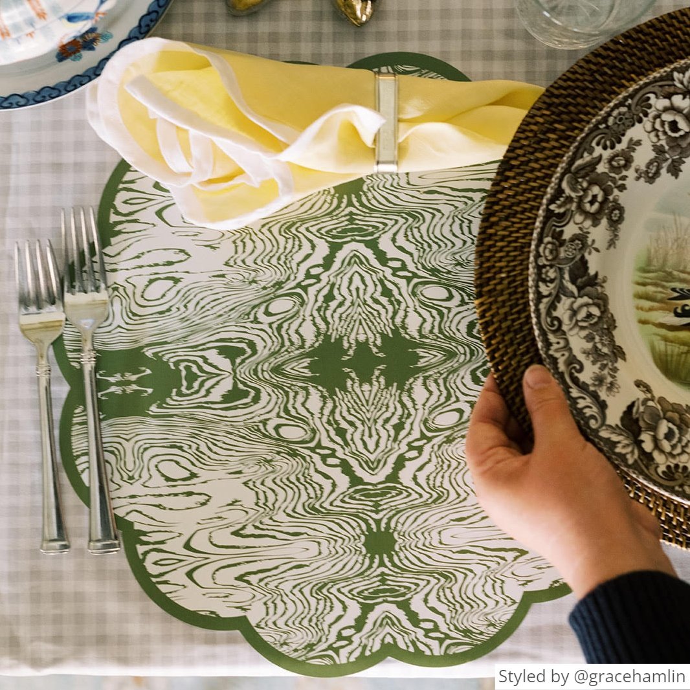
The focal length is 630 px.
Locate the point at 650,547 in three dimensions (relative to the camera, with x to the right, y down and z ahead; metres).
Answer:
(0.21, 0.14, 0.44)

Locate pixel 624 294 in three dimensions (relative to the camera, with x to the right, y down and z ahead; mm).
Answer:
(220, -39, 498)

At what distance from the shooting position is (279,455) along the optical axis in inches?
22.4

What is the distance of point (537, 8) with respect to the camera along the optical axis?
1.79 feet

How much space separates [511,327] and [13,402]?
44 cm

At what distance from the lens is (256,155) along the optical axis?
49 cm

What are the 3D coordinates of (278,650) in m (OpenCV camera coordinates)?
(-0.06, 0.27, 0.57)

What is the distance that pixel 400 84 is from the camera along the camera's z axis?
507 millimetres

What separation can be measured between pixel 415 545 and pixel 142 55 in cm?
46

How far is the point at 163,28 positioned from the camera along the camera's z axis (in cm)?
56

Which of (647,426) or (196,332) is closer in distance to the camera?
(647,426)

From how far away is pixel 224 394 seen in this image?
1.87 feet

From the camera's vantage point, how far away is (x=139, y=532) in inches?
22.3

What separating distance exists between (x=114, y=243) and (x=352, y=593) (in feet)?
1.25

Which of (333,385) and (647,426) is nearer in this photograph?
(647,426)

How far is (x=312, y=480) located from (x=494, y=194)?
11.4 inches

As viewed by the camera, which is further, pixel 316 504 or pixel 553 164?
pixel 316 504

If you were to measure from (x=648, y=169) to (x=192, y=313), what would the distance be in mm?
394

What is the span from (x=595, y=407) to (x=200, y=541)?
1.17 ft

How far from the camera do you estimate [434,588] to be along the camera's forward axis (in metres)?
0.57

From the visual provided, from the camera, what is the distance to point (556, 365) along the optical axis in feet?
1.50
